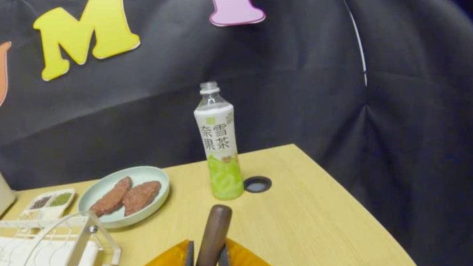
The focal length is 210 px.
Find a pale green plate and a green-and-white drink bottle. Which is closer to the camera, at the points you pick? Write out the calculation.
Pale green plate: pixel (96, 196), depth ≈ 43.6 cm
Green-and-white drink bottle: pixel (220, 147), depth ≈ 31.4 cm
Comparison: 31.4 < 43.6
Answer: green-and-white drink bottle
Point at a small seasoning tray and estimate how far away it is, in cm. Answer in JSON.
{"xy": [48, 202], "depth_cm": 42.5}
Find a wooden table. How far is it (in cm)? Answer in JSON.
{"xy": [327, 233], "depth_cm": 23.5}
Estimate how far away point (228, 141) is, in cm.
31.1
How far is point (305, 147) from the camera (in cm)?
65.0
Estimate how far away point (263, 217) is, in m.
0.299
